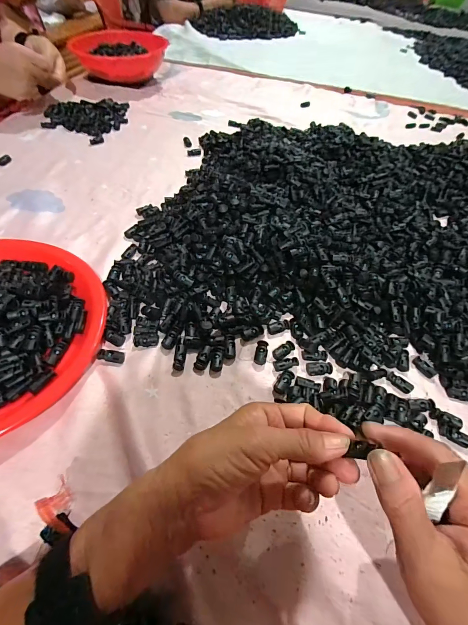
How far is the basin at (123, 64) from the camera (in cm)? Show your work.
Endpoints: (66, 47), (164, 55)
Physical size ≈ 26.1 cm
Size in the image = sqrt((164 - 66)^2 + (55 - 47)^2) = 98 px
Focal length ≈ 310 px
Depth = focal length * physical size / size in the image = 310 * 26.1 / 98 = 82.6 cm
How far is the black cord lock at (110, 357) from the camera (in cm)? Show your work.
Endpoints: (96, 354), (124, 358)
Physical size ≈ 3.1 cm
Size in the image = sqrt((124 - 96)^2 + (358 - 354)^2) = 28 px
Depth = focal length * physical size / size in the image = 310 * 3.1 / 28 = 34.3 cm
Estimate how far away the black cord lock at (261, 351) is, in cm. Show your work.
Endpoints: (263, 340), (258, 365)
Physical size ≈ 3.0 cm
Size in the image = sqrt((263 - 258)^2 + (365 - 340)^2) = 25 px
Depth = focal length * physical size / size in the image = 310 * 3.0 / 25 = 37.2 cm
